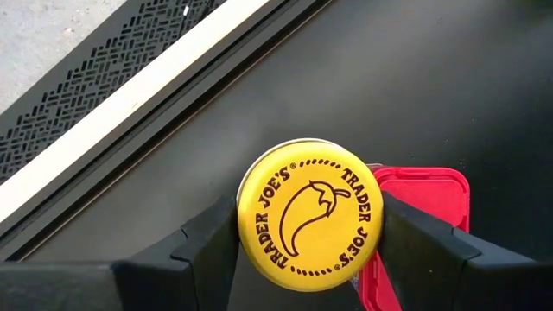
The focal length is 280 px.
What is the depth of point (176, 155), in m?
0.194
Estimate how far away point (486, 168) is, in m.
0.205
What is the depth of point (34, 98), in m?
0.444
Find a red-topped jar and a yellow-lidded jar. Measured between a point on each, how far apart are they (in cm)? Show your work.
Red-topped jar: at (422, 194), depth ≈ 11.6 cm
Yellow-lidded jar: at (310, 214), depth ≈ 8.7 cm
Gap in the image plane ≈ 5.0 cm
Depth gap = 11.6 - 8.7 = 2.9 cm
Straight-line distance = √(gap in the image plane² + depth gap²) = √(5.0² + 2.9²) = 5.8 cm
